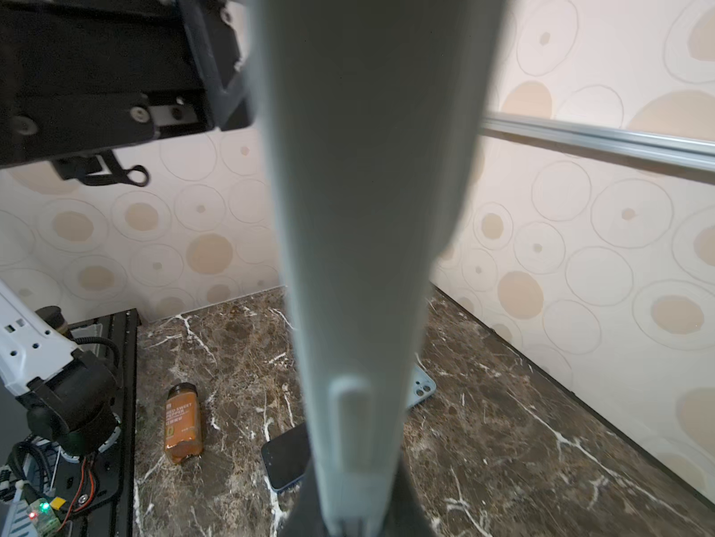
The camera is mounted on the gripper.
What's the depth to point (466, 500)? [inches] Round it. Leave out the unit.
17
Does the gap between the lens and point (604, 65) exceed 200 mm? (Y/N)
Y
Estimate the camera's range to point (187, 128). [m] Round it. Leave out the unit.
0.16
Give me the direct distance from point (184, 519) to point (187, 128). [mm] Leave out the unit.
453
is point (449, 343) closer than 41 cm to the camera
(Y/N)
N
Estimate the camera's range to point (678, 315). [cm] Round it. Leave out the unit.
46
